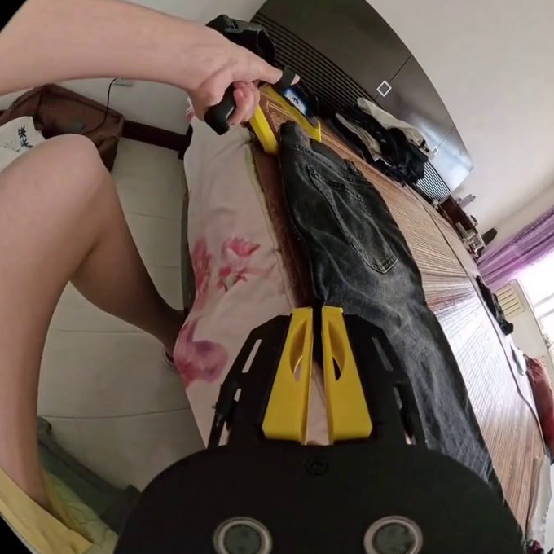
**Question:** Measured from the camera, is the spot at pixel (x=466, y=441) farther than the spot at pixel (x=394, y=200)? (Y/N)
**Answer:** N

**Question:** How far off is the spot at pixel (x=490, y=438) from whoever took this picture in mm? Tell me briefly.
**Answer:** 393 millimeters from the camera.

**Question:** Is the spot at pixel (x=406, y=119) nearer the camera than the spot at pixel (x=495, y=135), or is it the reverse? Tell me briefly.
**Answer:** Should be the spot at pixel (x=406, y=119).

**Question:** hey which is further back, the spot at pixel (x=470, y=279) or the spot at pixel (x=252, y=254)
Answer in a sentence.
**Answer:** It's the spot at pixel (x=470, y=279).

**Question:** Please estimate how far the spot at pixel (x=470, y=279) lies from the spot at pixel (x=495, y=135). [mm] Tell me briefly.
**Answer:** Approximately 2174 millimeters.

